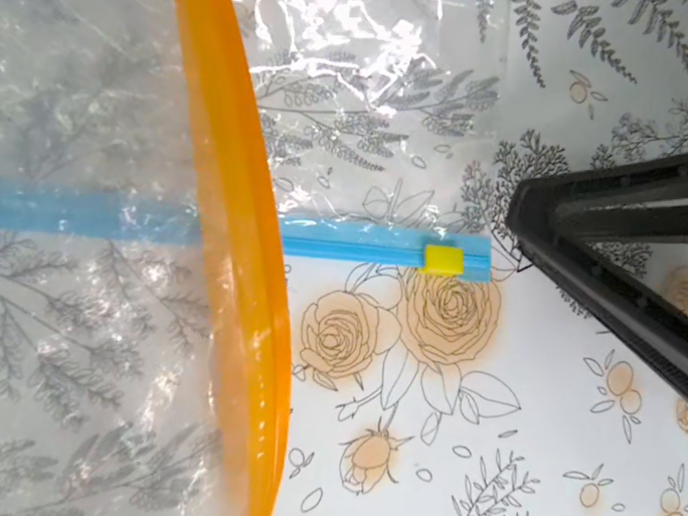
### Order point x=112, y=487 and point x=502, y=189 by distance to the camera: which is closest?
point x=112, y=487

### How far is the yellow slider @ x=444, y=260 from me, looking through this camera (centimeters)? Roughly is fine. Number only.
22

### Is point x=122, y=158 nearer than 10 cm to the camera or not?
nope

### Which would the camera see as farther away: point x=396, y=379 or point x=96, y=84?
point x=396, y=379

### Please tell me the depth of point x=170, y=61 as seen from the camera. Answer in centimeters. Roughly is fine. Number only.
20

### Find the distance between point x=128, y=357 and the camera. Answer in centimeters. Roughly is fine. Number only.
20

